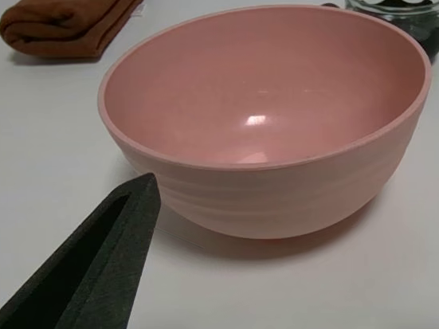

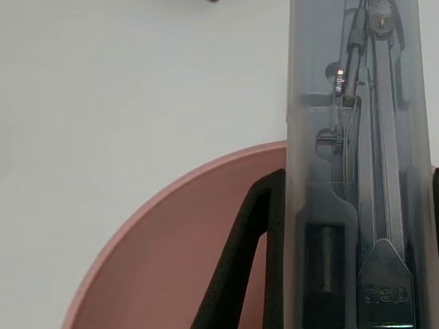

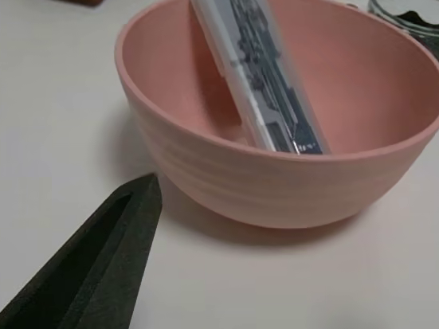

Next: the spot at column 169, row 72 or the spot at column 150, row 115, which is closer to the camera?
The spot at column 150, row 115.

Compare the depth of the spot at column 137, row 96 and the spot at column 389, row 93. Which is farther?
It would be the spot at column 389, row 93.

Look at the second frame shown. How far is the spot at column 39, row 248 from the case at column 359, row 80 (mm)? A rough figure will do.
About 203 millimetres apart.

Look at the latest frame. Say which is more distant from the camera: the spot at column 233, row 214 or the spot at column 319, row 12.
I'd go with the spot at column 319, row 12.

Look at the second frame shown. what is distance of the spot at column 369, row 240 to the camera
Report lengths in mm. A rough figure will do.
The depth is 106 millimetres.

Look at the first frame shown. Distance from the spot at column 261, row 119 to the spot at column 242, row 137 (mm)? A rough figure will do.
Looks like 16 millimetres.

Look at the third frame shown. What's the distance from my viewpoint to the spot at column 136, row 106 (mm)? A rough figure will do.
I'd say 214 millimetres.

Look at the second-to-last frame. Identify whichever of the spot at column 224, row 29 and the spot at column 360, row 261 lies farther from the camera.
The spot at column 224, row 29 is farther.

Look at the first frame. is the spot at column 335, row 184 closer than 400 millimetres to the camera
Yes

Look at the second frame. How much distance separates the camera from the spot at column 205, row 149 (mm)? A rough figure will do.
Somewhere near 285 millimetres.

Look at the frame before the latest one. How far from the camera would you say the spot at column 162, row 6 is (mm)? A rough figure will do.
About 348 millimetres from the camera.

